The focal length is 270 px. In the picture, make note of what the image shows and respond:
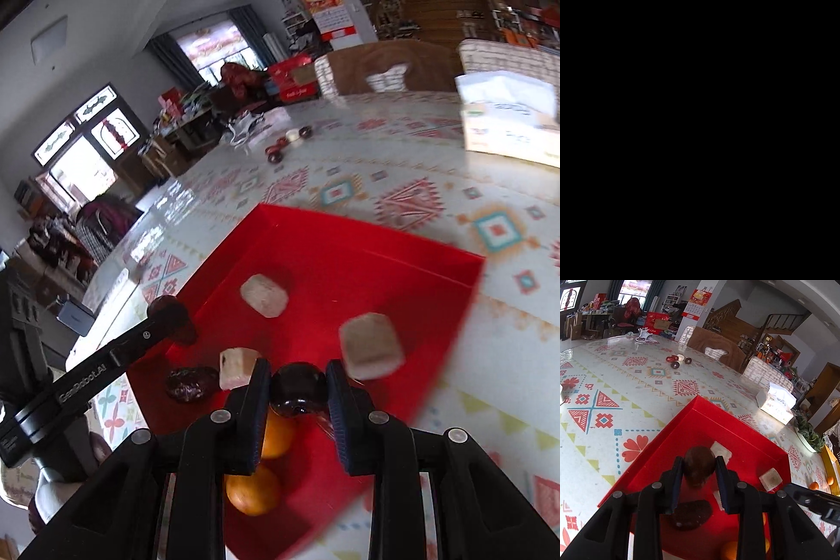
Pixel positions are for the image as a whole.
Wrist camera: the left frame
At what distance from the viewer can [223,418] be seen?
7.6cm

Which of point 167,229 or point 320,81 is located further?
point 320,81

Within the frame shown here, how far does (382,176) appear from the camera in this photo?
0.282 metres

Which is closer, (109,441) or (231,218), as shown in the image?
(109,441)

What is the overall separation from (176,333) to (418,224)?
22.7 centimetres

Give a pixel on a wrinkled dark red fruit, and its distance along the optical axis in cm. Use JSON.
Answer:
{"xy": [190, 385], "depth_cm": 19.1}

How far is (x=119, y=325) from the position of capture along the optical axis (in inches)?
14.48

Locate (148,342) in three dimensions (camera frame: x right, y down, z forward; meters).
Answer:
(-0.088, 0.040, 0.158)

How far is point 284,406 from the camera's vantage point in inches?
4.05

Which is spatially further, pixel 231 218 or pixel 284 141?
pixel 284 141

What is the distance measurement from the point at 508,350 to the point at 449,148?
0.272m

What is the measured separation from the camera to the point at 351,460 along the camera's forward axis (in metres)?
0.062

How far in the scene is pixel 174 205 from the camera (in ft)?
1.876

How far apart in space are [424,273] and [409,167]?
0.166m

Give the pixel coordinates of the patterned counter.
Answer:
[515, 431]

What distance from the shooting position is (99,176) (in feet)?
12.505

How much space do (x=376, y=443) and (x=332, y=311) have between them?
135mm

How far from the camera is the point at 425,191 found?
0.769 feet

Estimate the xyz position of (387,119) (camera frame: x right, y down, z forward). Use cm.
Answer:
(18.4, -28.8, 37.9)
